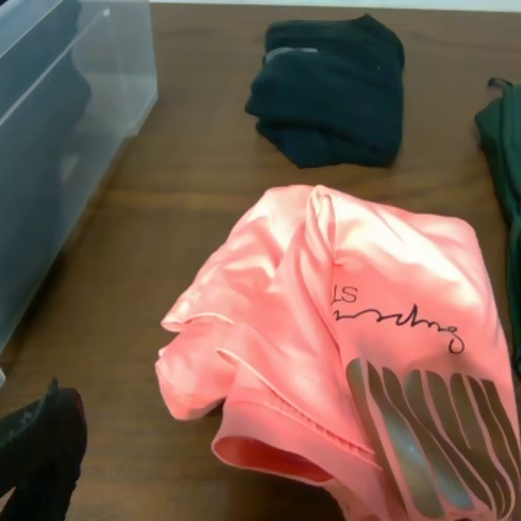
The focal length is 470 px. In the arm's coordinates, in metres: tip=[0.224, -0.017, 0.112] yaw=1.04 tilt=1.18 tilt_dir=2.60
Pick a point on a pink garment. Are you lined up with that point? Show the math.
Pink garment: pixel (348, 333)
Where the gripper would land if it went straight down: below the image
Gap right in the image ≈ 0.013 m
Gap up in the image ≈ 0.055 m
Image right, in the arm's axes = (cos(yaw), sin(yaw)) = (cos(1.04), sin(1.04)) = (0.506, 0.862)
Image up, in the arm's axes = (-sin(yaw), cos(yaw)) = (-0.862, 0.506)
Move = gap right × image right + gap up × image up = 0.013 × (0.506, 0.862) + 0.055 × (-0.862, 0.506) = (-0.041, 0.039) m
New position = tip + move = (0.224, -0.017) + (-0.041, 0.039) = (0.183, 0.022) m
Length of the move = √((-0.041)² + 0.039²) = 0.057 m
Lined up (within 0.02 m)? 0.057 ≥ 0.02, so no
